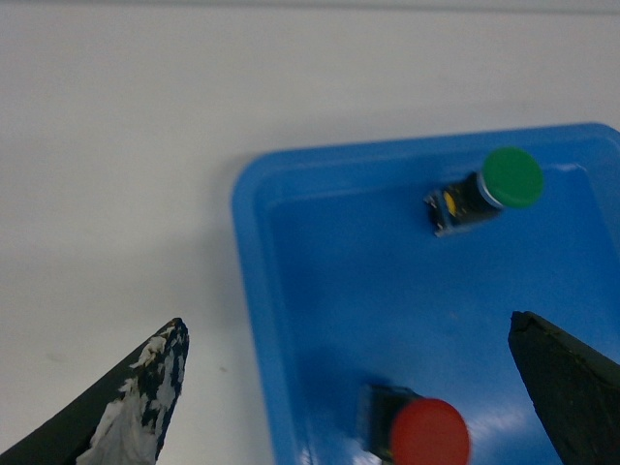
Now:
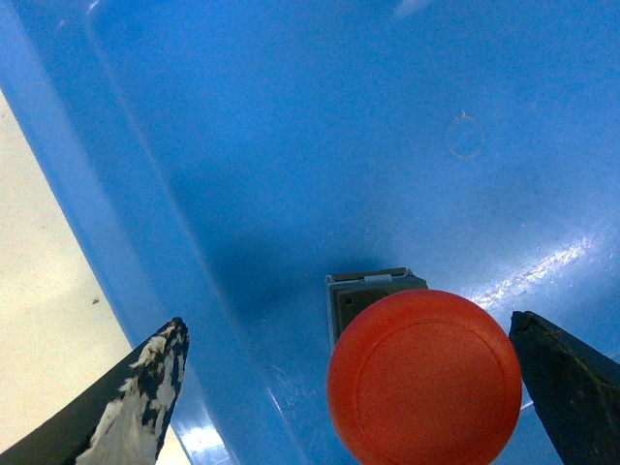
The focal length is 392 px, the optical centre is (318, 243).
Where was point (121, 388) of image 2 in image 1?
on the gripper
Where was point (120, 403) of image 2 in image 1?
on the gripper
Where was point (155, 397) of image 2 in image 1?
on the gripper
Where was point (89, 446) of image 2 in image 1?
on the gripper
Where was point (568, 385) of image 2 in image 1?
on the gripper
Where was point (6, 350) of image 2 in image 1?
hidden
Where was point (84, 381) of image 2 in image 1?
[204, 417]
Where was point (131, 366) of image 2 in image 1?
on the gripper
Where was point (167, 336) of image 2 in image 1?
on the gripper
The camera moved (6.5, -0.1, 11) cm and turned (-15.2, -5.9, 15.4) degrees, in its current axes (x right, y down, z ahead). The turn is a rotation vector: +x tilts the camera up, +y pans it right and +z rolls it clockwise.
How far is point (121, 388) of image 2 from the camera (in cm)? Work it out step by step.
In image 1: it moves with the camera, so can't triangulate
Estimated depth ≈ 7.1 cm
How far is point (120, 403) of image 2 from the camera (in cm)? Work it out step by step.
In image 1: it moves with the camera, so can't triangulate
Estimated depth ≈ 6.9 cm
